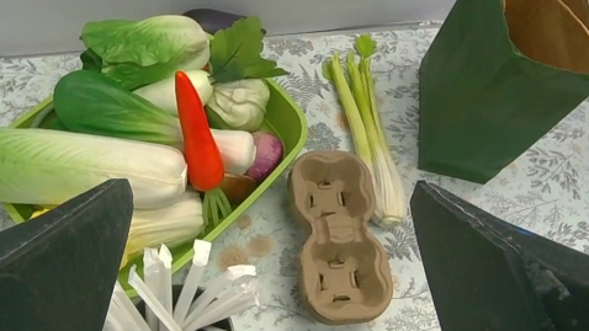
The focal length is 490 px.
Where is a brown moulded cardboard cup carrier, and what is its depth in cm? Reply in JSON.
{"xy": [344, 279], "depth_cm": 59.9}
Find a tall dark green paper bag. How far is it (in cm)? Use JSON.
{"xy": [514, 58], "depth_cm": 51.9}
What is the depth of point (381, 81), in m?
0.82
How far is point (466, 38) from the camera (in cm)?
64.0
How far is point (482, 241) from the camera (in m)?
0.10
